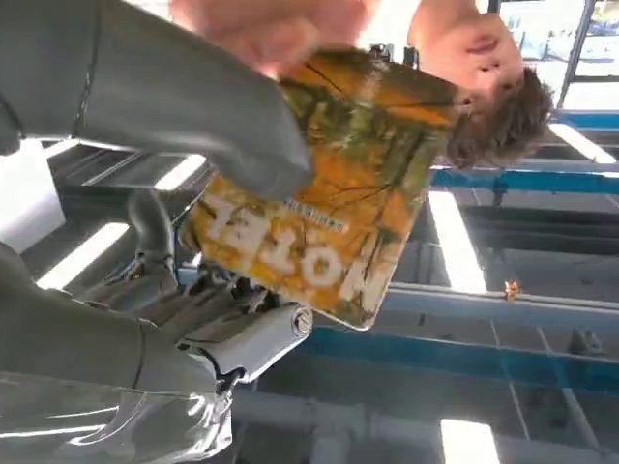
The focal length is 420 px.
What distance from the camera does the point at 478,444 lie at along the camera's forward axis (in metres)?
1.71

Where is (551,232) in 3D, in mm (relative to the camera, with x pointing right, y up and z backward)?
(1933, -4, -3508)

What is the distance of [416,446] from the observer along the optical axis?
1919 millimetres

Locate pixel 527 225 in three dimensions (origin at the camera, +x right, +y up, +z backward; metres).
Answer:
(1.806, 0.052, -3.631)

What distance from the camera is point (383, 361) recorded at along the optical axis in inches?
86.02

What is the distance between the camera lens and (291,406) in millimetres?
2086

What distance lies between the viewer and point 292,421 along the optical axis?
6.634 ft

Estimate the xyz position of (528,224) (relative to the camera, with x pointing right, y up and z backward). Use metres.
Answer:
(1.818, 0.061, -3.638)

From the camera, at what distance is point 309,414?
6.724ft

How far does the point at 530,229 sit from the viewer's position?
11.746 ft

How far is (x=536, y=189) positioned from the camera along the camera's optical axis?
421.3 cm

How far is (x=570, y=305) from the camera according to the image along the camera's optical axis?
235.8cm
